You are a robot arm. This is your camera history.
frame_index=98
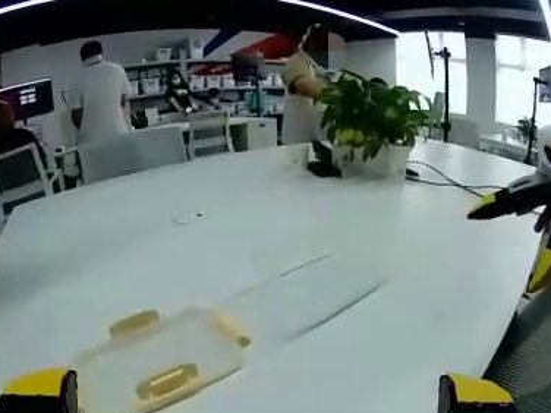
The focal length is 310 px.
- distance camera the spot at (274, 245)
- about 20.4 in
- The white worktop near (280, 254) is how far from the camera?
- about 19.4 in
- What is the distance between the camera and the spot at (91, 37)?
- about 177.0 in
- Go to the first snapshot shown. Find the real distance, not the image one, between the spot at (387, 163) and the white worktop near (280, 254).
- about 21.7 in
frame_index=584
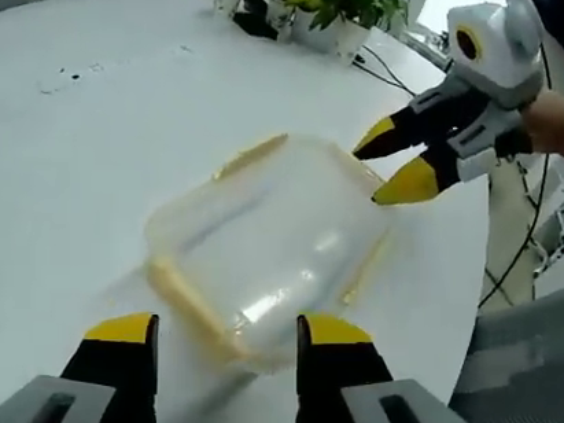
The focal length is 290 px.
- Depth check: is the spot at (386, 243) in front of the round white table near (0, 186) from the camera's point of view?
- no
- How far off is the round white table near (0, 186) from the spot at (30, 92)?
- about 6.4 in
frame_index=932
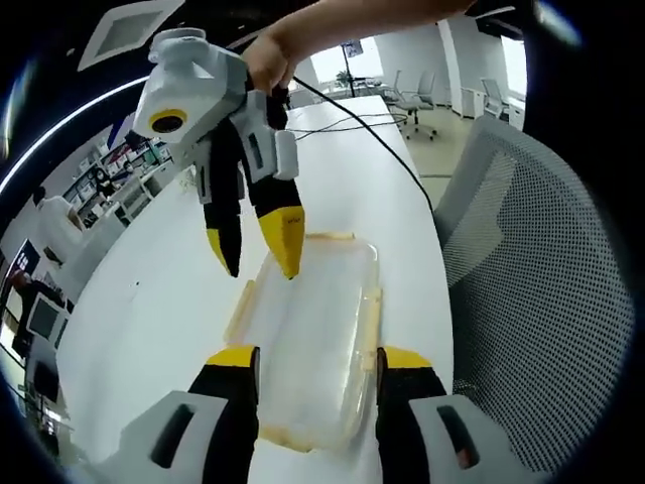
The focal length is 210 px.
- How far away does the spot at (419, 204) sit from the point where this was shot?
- about 12.4 in
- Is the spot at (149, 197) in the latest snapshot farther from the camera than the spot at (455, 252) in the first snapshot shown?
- yes
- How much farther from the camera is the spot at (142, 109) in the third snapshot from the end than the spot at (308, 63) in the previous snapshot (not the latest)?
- 188.9 in
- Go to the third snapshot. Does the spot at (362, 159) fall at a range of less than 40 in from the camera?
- yes
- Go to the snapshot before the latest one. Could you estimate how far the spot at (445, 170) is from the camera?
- about 6.8 in
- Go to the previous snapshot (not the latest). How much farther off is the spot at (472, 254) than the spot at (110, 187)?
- about 5.6 in
